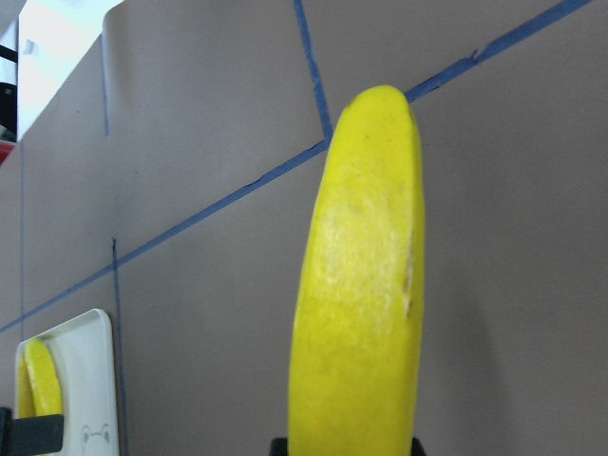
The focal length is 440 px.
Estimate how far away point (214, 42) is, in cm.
55.5
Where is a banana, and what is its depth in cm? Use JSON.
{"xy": [355, 415], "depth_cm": 12.1}
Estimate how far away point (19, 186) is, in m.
1.061
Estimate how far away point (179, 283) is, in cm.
55.6
